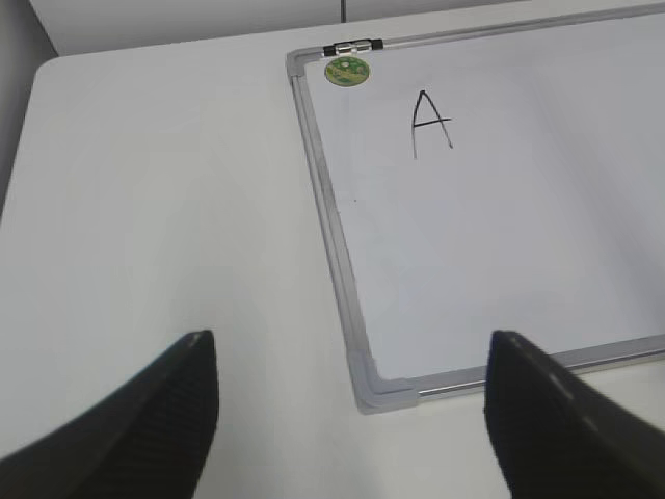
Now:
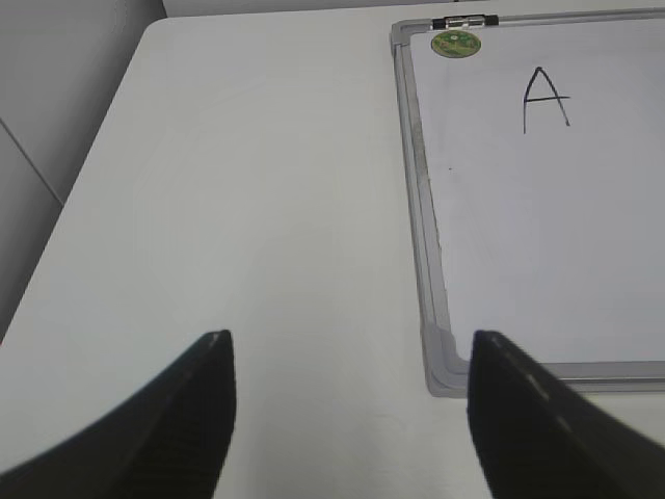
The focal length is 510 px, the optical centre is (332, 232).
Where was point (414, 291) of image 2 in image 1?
[336, 321]
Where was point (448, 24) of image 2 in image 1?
[338, 50]
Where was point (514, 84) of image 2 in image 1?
[402, 110]
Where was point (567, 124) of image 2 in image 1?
[450, 146]
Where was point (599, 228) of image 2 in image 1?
[482, 242]
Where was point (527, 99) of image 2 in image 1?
[415, 124]
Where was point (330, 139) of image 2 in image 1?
[244, 180]
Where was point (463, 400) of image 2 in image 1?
[387, 414]
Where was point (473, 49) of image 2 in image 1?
[363, 75]
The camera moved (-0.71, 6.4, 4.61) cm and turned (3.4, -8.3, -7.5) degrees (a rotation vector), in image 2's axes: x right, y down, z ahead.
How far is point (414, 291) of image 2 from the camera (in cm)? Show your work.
In image 1: (336, 321)
Lens distortion: small
With the camera's turn undone = (336, 321) rotated by (-3.4, 8.3, 7.5) degrees = (397, 358)
Disparity in y = 358 - 291 = 67 px
Pixels from centre = 358 - 232 = 126 px
Depth = (focal length · move down - pixels from centre · move ahead) / disparity = (510 · 6.4 - 126 · 4.61) / 67 = (3264 - 580.86) / 67 = 2683.14 / 67 = 40.0 cm
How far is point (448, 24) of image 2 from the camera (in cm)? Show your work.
In image 1: (338, 50)
Lens distortion: small
With the camera's turn undone = (338, 50) rotated by (-3.4, 8.3, 7.5) degrees = (433, 88)
Disparity in y = 88 - 24 = 64 px
Pixels from centre = 88 - 232 = -144 px
Depth = (focal length · move down - pixels from centre · move ahead) / disparity = (510 · 6.4 - (-144) · 4.61) / 64 = (3264 - (-663.84)) / 64 = 3927.84 / 64 = 61.4 cm
